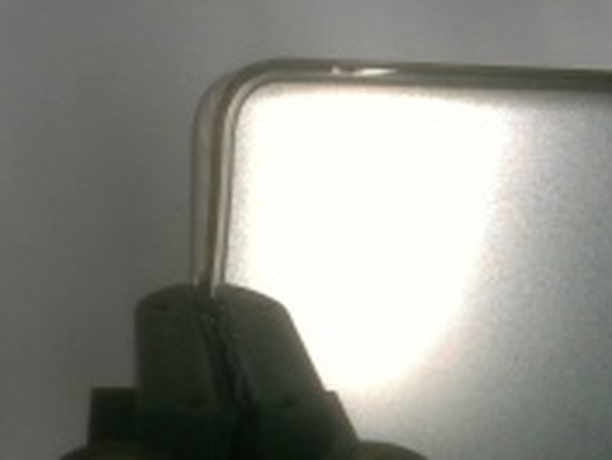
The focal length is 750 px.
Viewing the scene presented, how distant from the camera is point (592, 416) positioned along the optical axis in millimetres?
178

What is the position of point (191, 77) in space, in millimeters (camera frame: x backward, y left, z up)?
(-225, 34, 45)

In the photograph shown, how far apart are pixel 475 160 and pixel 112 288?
91mm

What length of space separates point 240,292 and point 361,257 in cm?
3.2

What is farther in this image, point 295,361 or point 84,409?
point 84,409

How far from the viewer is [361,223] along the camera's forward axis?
0.482 ft

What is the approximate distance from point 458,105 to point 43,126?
4.06 inches

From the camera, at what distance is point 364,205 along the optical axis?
14.7cm

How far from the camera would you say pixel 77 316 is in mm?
181

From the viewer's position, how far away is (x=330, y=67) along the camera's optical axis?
0.456ft

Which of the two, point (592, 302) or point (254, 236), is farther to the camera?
point (592, 302)

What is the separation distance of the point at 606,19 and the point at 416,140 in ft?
0.84

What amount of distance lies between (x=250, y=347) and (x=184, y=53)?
152mm

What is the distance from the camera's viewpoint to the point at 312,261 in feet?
0.47

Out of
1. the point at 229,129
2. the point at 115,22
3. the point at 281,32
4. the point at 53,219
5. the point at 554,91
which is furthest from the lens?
the point at 281,32

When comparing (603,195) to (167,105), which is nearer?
(603,195)

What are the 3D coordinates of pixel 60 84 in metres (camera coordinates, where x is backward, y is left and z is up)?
(-0.198, 0.066, 0.040)

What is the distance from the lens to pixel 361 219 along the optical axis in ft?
0.48

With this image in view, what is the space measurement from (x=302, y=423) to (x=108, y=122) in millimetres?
145

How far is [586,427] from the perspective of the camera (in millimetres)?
177

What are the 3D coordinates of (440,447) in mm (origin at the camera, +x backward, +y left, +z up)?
(-162, -27, -45)

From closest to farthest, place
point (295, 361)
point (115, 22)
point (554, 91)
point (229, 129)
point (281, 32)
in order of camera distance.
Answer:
1. point (295, 361)
2. point (229, 129)
3. point (554, 91)
4. point (115, 22)
5. point (281, 32)

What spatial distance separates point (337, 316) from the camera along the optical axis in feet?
0.48
